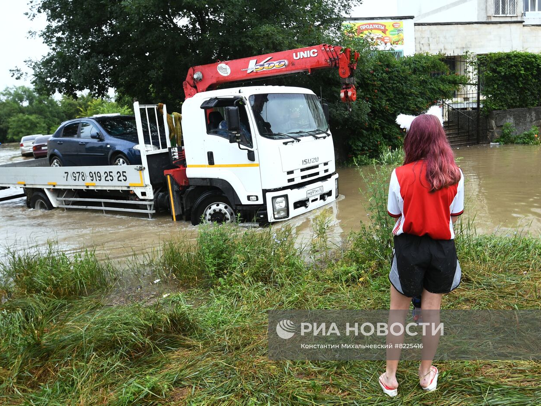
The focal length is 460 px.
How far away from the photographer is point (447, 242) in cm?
274

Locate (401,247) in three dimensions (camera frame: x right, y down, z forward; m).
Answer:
(0.80, 0.27, 2.80)

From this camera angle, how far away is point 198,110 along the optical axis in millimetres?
7728

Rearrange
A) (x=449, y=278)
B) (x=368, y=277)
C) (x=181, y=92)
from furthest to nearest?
(x=181, y=92) → (x=368, y=277) → (x=449, y=278)

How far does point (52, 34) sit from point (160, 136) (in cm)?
652

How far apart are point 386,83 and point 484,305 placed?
11801 millimetres

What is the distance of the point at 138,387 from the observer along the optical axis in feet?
10.0

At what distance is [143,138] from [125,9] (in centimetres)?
334

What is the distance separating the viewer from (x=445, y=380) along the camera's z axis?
9.72ft

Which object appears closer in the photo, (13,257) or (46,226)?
(13,257)

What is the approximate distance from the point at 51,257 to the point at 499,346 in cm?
478

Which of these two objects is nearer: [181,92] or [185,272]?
[185,272]

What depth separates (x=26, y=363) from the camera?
343 cm

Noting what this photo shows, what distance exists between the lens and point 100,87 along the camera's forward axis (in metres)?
13.6

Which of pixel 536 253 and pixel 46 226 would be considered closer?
pixel 536 253

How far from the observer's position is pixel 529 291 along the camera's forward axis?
4.07 meters

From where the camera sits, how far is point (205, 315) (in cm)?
409

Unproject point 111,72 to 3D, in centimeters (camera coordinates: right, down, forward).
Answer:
(-457, -374, 1317)

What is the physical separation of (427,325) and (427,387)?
0.41 meters

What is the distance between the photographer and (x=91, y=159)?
10.6 meters

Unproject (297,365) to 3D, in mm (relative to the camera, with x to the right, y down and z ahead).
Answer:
(192, 1158, 3276)

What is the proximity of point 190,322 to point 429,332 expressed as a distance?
195 cm

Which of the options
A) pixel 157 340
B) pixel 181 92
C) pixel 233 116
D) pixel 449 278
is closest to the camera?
pixel 449 278
